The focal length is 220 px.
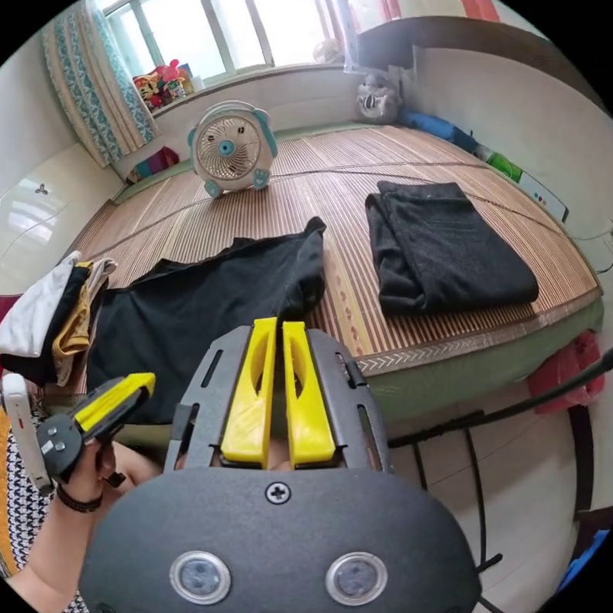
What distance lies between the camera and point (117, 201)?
1371 millimetres

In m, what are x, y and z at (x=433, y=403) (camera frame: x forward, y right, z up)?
(0.375, 0.266, -0.190)

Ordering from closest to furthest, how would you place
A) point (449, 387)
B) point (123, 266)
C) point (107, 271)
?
1. point (449, 387)
2. point (107, 271)
3. point (123, 266)

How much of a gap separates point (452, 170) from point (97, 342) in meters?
1.51

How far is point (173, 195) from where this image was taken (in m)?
1.03

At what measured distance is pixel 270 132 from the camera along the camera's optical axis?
2.242ft

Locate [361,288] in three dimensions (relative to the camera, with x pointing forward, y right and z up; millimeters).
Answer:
(467, 120, 40)

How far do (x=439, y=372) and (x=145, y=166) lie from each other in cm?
256.2

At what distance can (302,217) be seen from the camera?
64.8 centimetres

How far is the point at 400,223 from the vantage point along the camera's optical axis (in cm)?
48.3

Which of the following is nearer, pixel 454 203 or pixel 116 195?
pixel 454 203

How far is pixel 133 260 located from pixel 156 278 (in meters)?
0.33

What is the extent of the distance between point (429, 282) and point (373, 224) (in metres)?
0.25

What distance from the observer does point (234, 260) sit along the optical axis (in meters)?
0.56

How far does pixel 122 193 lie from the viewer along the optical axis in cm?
147.2

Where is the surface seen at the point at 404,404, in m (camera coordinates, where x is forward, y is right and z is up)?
(0.373, 0.195, -0.187)

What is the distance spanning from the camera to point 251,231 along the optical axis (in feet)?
2.13

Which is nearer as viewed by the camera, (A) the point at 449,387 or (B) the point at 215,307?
(A) the point at 449,387

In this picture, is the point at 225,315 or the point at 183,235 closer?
the point at 225,315

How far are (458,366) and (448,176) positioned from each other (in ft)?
2.77

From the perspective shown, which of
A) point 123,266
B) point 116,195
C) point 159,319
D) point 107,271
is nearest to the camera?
point 159,319

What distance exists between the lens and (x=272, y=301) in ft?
1.49

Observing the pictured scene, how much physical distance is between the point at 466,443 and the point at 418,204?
0.99 metres
